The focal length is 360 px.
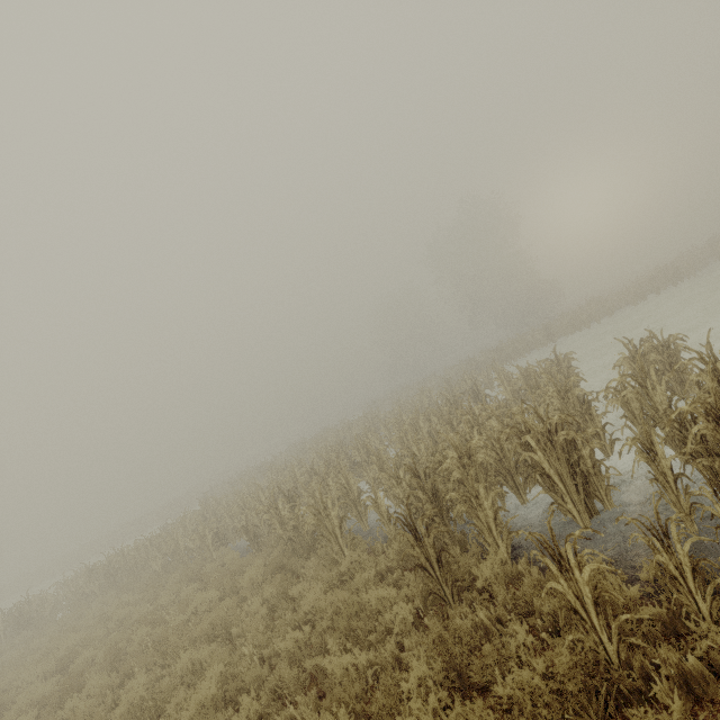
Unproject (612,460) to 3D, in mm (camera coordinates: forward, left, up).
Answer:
(7523, -5278, -2104)

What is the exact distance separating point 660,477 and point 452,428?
6580 mm

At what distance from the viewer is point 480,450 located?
711 centimetres

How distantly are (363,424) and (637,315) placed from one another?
19482mm

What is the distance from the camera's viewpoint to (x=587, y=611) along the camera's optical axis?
342 centimetres

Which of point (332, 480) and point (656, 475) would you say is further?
point (332, 480)

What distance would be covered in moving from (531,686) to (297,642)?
3672 millimetres

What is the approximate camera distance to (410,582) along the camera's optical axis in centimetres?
601

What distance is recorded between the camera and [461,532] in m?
6.91

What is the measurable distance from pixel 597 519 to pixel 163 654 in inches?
353

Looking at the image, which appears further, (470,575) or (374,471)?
(374,471)

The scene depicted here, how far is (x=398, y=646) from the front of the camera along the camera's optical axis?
16.8ft

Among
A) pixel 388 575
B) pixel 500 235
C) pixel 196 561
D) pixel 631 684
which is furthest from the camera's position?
pixel 500 235

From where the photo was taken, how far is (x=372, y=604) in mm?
5594

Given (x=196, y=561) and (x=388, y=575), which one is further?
(x=196, y=561)

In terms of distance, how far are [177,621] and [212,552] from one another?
193 inches

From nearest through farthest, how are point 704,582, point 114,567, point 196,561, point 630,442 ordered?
point 704,582
point 630,442
point 196,561
point 114,567

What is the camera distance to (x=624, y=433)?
854 centimetres

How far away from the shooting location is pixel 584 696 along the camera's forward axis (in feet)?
10.0

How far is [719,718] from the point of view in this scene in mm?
2707

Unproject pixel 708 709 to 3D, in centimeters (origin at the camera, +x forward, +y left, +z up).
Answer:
(289, -280, -281)

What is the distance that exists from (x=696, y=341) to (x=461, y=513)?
1231 centimetres
